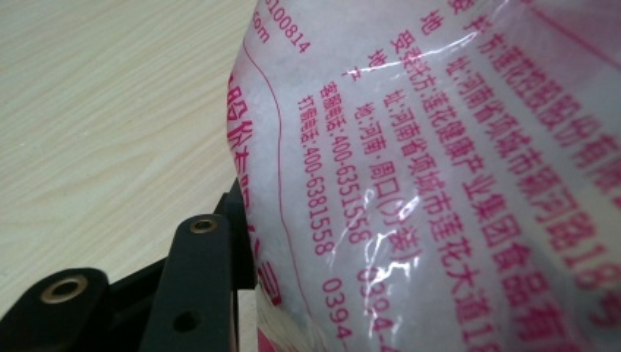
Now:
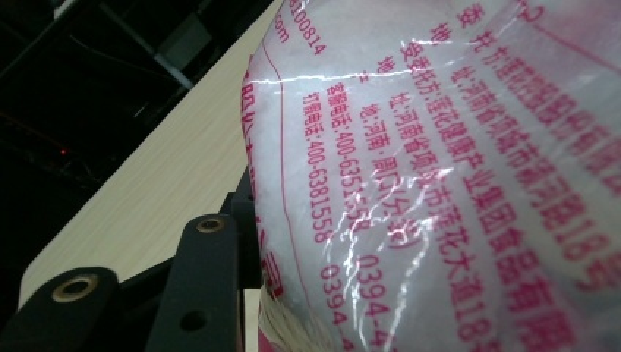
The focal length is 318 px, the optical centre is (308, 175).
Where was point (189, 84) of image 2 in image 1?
out of view
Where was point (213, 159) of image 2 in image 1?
[82, 15]
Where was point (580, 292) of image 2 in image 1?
on the gripper
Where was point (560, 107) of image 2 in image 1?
moved
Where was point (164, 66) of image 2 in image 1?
out of view
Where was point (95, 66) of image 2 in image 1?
out of view
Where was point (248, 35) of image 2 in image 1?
out of view
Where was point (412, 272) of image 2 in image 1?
moved
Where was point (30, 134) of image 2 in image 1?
out of view
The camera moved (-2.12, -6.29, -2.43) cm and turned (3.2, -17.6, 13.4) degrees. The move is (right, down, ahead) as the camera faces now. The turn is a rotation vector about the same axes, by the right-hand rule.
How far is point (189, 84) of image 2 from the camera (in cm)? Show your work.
Match in image 1: out of view, so can't triangulate
Depth ≈ 154.3 cm
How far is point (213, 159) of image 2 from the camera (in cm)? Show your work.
Match in image 1: (82, 15)
Lens distortion: small
Corrected for the turn = (82, 15) rotated by (-3.2, 17.6, -13.4) degrees = (186, 95)
Parallax in y = 95 - 159 = -64 px
Pixels from centre = 95 - 175 = -80 px
Depth = (focal length · move down - pixels from centre · move ahead) / parallax = (318 · (-6.29) - (-80) · (-2.43)) / (-64) = (-2000.22 - 194.4) / (-64) = -2194.62 / (-64) = 34.3 cm
